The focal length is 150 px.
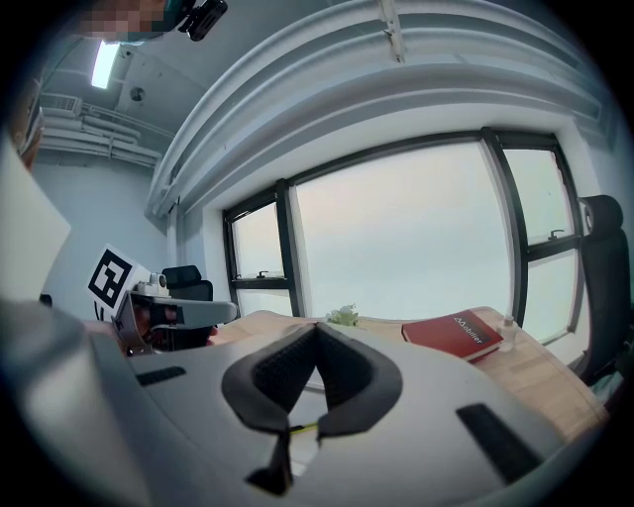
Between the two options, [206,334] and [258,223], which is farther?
[258,223]

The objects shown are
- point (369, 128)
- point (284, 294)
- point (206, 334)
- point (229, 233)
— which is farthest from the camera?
point (229, 233)

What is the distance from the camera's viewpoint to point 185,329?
5.10 inches

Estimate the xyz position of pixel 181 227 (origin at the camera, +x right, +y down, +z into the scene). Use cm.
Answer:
(-185.1, -34.4, 161.1)

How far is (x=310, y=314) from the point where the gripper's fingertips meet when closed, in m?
1.176

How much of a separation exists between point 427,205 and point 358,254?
22.05 inches

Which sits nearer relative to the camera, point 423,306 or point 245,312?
point 423,306

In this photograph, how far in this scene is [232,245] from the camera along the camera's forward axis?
1.547m

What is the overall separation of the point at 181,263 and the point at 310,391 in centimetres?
223.7

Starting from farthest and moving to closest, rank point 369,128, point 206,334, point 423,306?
point 423,306, point 369,128, point 206,334

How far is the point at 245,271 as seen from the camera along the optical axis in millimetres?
1539

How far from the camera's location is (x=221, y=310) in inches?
6.25

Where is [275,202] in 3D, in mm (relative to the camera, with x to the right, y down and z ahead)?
(-350, -420, 1198)

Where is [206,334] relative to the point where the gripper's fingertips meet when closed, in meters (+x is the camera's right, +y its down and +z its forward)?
(-0.140, 0.055, 0.050)

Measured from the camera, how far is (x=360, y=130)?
69.7cm

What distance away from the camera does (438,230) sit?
774mm

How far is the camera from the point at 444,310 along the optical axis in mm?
767

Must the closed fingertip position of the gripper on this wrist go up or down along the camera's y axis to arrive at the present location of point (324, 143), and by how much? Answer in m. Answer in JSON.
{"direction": "up", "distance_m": 0.723}

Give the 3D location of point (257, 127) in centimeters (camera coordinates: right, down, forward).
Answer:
(-40.6, -84.1, 78.9)

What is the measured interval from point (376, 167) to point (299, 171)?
1.909 feet

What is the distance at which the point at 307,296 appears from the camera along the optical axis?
1.183m

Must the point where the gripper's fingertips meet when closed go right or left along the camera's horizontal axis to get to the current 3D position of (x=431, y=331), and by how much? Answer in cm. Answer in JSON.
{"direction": "right", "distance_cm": 31.8}

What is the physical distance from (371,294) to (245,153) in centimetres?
145.4

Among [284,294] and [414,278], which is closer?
[414,278]

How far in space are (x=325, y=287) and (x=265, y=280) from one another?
57.0 centimetres

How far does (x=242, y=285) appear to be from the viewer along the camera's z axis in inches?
58.70

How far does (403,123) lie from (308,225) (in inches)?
37.12
